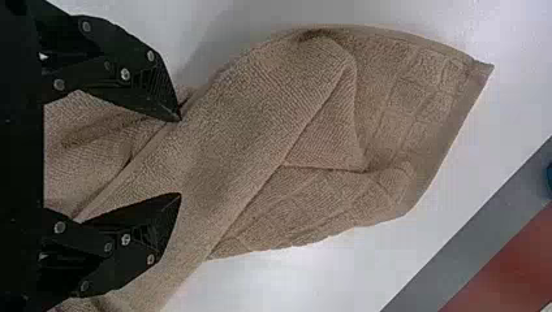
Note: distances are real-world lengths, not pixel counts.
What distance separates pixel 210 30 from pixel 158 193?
120 mm

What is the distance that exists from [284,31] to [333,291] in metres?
0.264

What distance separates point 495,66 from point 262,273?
28.6cm

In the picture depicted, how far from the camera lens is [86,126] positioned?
0.598 ft

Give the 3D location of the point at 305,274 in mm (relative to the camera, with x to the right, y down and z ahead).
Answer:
(26, 123, 287)

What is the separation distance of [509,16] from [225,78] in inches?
9.48

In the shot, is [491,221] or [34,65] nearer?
[34,65]

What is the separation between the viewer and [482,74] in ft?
0.724

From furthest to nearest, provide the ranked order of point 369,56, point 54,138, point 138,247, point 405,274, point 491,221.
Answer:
point 491,221, point 405,274, point 369,56, point 54,138, point 138,247

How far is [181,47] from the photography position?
0.629 ft

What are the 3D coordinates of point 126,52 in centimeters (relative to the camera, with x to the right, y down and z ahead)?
(-7.5, -5.0, 13.8)

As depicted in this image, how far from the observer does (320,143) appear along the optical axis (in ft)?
0.659

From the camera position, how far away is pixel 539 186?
1.504 meters

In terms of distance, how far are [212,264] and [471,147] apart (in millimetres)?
272

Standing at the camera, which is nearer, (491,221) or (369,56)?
(369,56)

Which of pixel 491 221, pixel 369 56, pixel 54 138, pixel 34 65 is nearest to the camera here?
pixel 34 65

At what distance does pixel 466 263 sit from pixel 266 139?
6.208ft

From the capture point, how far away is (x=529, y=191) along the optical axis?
150.4 cm

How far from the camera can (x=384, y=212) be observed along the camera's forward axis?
0.225 m

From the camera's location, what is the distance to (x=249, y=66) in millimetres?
180

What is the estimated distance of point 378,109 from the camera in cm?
23.2

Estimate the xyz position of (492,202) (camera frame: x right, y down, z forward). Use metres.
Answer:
(1.116, 0.249, 1.470)

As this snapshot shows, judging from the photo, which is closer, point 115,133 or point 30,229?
point 30,229
